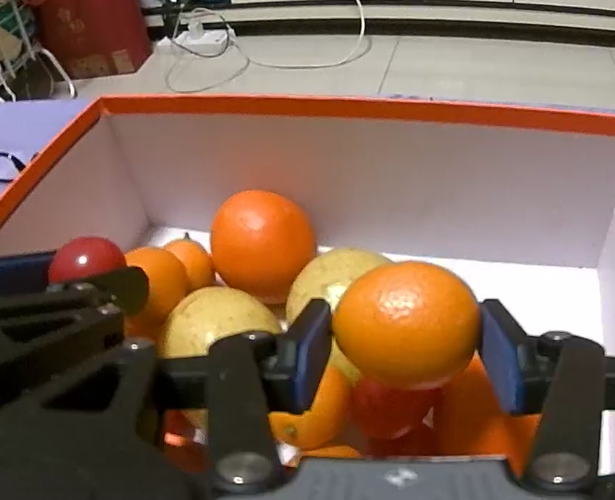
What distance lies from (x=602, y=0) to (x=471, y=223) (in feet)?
4.07

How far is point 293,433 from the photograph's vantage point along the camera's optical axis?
193 millimetres

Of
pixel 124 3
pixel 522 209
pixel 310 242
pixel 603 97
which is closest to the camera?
pixel 522 209

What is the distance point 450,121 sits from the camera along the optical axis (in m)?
0.23

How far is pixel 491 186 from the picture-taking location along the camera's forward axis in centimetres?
24.7

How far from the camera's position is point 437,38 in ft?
4.43

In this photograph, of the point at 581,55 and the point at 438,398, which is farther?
the point at 581,55

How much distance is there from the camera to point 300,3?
140.1 cm

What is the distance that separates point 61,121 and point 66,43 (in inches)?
44.18

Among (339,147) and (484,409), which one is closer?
(484,409)

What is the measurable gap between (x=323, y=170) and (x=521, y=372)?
0.625 feet

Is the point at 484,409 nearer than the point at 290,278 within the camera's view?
Yes

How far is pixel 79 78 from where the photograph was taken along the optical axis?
1.51 metres

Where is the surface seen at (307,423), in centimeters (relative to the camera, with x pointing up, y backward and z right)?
(-6.4, -19.1, -0.2)

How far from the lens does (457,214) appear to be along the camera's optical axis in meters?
0.27

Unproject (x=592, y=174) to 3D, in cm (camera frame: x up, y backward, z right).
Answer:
(3.3, -22.4, 13.2)

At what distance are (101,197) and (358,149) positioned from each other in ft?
0.51

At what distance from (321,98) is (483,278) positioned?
129mm

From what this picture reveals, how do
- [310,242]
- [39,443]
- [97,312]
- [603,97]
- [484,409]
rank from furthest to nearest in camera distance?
[603,97]
[310,242]
[484,409]
[97,312]
[39,443]

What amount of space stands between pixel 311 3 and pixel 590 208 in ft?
4.38

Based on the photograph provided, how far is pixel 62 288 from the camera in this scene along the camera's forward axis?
6.37 inches

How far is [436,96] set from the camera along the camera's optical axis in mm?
1168

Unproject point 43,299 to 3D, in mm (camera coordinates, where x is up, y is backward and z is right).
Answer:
(-16, -143, -77)
